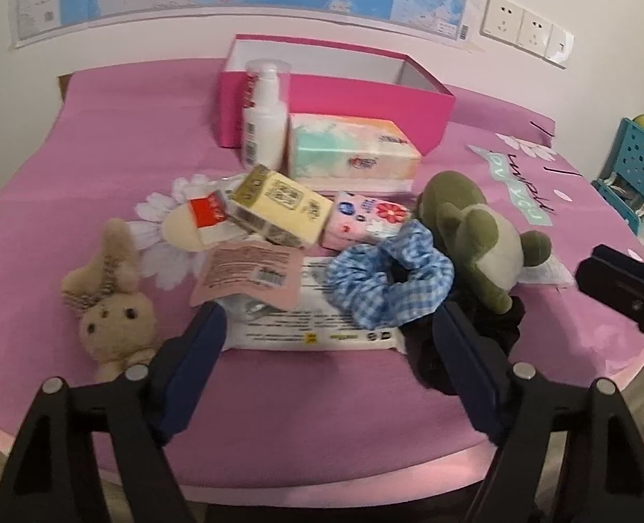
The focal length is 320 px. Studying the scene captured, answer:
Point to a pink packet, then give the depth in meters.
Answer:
(247, 277), 0.196 meters

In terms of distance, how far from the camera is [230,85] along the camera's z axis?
0.28 metres

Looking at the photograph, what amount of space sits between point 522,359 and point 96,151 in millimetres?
499

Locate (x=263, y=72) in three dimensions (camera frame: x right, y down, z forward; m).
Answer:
(-0.054, -0.168, 0.249)

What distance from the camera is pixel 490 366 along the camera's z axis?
0.07 metres

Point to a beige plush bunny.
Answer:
(112, 308)

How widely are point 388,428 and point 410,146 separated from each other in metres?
0.26

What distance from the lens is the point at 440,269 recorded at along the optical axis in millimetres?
186

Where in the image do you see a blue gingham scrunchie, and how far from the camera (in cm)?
[388, 282], 20.8 cm

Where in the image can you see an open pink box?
(341, 104)

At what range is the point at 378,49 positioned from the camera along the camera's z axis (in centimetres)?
41.9

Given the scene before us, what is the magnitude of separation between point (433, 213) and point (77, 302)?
0.860 ft

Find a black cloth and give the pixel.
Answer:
(493,334)

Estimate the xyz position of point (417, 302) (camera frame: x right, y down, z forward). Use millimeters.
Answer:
(54, 24, 176)

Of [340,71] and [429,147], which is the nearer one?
[429,147]

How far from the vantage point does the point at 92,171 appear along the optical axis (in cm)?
28.9

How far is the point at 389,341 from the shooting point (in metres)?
0.20

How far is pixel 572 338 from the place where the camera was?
21.8 centimetres

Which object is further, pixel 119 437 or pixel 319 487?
pixel 319 487

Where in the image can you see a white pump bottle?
(266, 114)

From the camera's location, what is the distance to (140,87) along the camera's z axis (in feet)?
1.38

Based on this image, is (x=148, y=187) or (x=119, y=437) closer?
(x=119, y=437)

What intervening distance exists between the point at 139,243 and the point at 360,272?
17.9cm
